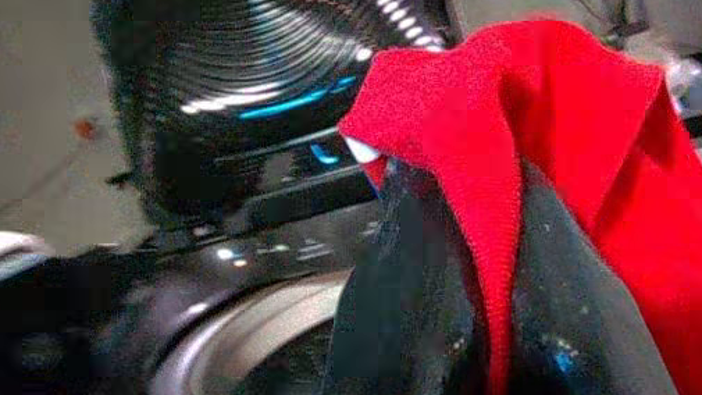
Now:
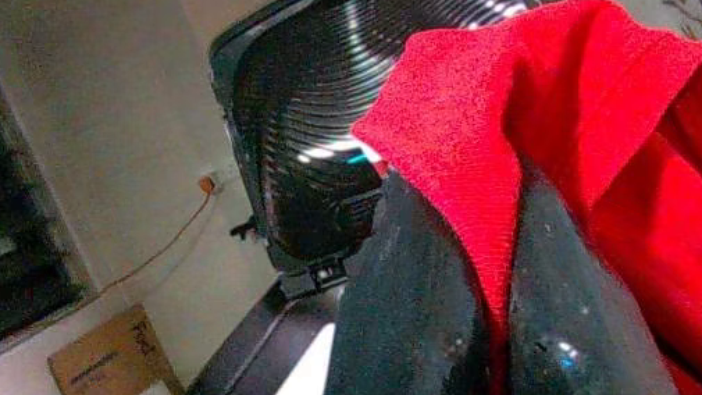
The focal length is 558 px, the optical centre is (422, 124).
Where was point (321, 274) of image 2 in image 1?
[197, 232]
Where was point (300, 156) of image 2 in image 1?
[185, 106]
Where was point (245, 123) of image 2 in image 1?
[124, 65]
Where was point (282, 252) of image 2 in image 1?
[157, 206]
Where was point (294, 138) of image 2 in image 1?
[178, 86]
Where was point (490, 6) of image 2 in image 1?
out of view
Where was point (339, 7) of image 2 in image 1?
out of view
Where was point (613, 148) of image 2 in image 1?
moved
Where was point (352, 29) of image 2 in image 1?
out of view
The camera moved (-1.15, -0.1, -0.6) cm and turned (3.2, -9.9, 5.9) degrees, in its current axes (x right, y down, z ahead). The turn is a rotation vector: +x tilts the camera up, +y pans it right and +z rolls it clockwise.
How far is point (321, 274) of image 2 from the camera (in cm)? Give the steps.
In image 1: (197, 232)
Lens distortion: small
With the camera's turn undone = (197, 232) rotated by (-3.2, 9.9, -5.9) degrees = (314, 275)
Disparity in x = 314 − 321 = -7 px, too small to triangulate
Depth ≈ 83.1 cm
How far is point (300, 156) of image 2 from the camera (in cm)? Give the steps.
In image 1: (185, 106)
Lens distortion: small
With the camera's turn undone = (185, 106) rotated by (-3.2, 9.9, -5.9) degrees = (293, 156)
Disparity in x = 293 − 300 = -7 px, too small to triangulate
Depth ≈ 80.3 cm
